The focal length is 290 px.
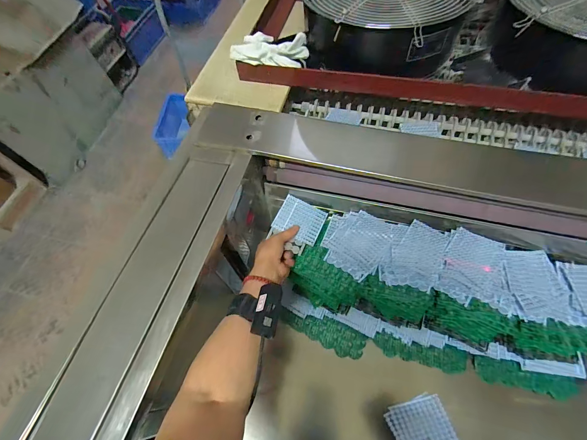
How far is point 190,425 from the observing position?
0.977 feet

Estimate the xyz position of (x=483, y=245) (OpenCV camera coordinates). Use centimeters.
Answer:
(33.3, 4.4, 50.8)

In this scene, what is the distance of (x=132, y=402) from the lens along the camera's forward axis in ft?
1.080

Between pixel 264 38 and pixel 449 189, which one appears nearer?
pixel 449 189

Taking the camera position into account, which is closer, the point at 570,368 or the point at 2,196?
the point at 570,368

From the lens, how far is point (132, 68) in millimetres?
2297

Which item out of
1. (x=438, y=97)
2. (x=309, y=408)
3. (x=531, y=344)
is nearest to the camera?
(x=531, y=344)

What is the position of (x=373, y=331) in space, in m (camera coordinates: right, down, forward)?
(0.161, 0.225, 0.585)

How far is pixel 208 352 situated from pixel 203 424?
77 millimetres

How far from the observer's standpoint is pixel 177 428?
0.291 metres

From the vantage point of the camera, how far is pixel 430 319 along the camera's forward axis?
57.1 centimetres

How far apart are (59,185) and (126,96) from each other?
0.946 meters

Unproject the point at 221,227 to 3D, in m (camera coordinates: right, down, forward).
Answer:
(-0.111, 0.011, 0.452)

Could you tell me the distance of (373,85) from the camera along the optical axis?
65.1 cm

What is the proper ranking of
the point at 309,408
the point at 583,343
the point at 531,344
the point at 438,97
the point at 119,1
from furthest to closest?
the point at 119,1 > the point at 309,408 > the point at 438,97 > the point at 531,344 > the point at 583,343

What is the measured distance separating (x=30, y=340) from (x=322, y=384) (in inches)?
58.35

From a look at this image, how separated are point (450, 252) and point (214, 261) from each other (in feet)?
1.307

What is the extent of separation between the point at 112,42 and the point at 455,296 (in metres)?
2.482

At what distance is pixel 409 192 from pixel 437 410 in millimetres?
351

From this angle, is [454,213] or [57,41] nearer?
[454,213]

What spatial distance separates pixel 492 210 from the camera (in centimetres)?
48.7

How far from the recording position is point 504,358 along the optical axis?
0.554 meters

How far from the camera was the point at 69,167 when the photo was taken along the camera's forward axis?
1.830 meters
